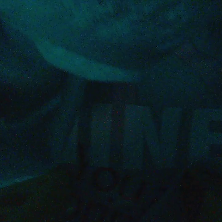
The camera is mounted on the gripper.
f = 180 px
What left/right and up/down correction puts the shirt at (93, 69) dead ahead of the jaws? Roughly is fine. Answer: 2 cm left; 5 cm up.
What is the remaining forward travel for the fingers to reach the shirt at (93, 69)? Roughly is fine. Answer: 2 cm.
